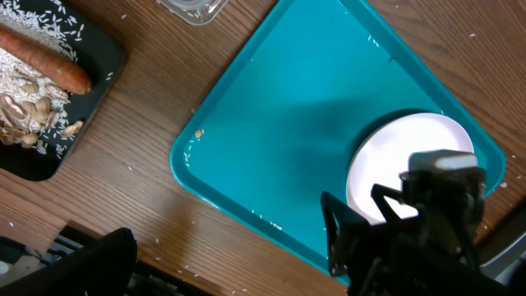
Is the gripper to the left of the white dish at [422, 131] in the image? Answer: yes
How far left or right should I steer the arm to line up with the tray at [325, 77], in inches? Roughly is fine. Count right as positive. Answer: +3
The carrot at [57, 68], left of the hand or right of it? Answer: left
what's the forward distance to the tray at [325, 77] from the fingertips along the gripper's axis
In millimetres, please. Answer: 260
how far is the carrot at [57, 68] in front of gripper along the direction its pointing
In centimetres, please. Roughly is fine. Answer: 20
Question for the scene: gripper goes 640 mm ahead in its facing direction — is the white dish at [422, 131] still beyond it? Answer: no
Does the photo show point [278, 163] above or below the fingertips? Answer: above
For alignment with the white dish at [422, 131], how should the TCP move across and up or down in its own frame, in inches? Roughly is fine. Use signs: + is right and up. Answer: [+9, -3]
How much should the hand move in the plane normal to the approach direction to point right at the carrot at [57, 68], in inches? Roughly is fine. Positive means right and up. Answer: [-8, +1]
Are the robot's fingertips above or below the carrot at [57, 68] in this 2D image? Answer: below
